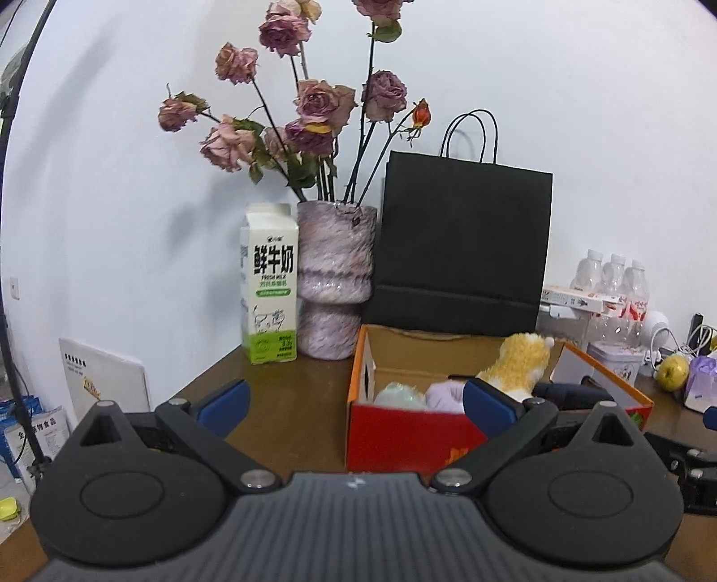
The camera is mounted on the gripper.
[request] depth of the point at x=587, y=203
Roughly is fine.
[reply] ~507mm.
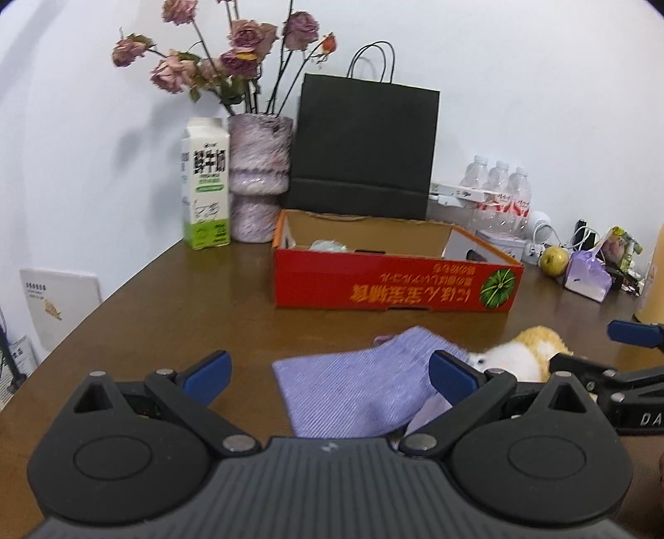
[request] depth of the point at x=394, y=389
Roughly is fine.
[reply] ~224mm.
